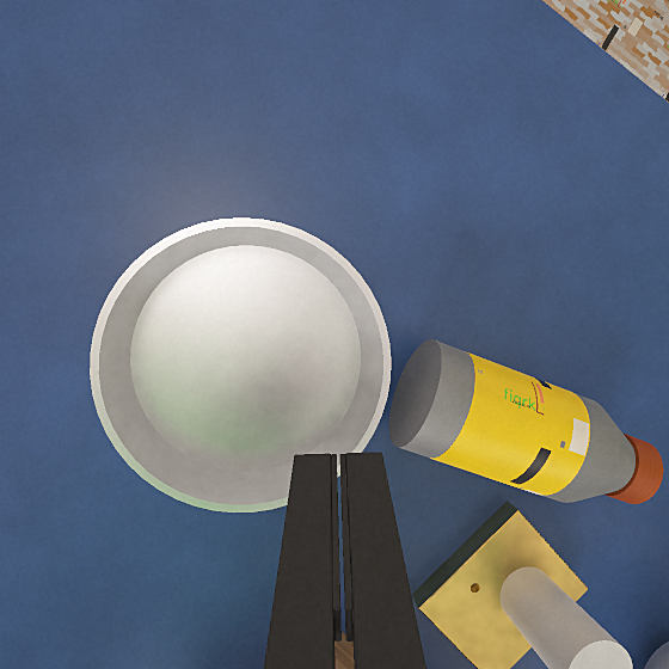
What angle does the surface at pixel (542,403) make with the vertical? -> 52 deg
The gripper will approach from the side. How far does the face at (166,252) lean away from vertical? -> 5 deg
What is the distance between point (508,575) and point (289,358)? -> 5.9 in
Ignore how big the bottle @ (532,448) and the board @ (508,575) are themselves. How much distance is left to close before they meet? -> 0.6 in
